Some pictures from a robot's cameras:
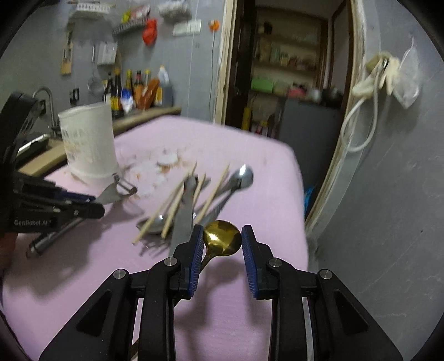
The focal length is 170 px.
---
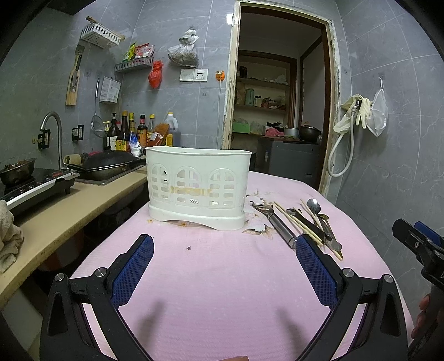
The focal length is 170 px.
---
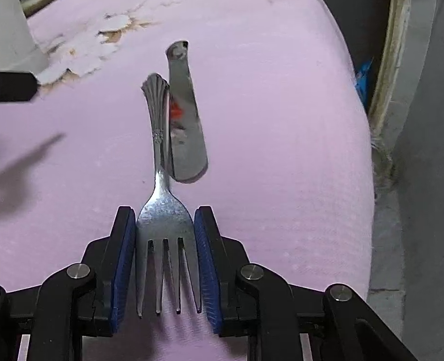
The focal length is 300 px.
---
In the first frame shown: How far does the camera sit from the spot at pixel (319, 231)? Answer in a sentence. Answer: The distance between the camera and the spot at pixel (319, 231) comes out to 100.5 cm.
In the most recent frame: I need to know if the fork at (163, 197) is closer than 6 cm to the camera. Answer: no
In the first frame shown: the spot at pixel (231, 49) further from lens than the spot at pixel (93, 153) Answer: yes
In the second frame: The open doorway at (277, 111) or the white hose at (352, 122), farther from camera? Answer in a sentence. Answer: Between the open doorway at (277, 111) and the white hose at (352, 122), the one lying at greater depth is the open doorway.
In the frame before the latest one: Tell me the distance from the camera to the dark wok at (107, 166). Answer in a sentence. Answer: The distance between the camera and the dark wok at (107, 166) comes out to 51.7 cm.
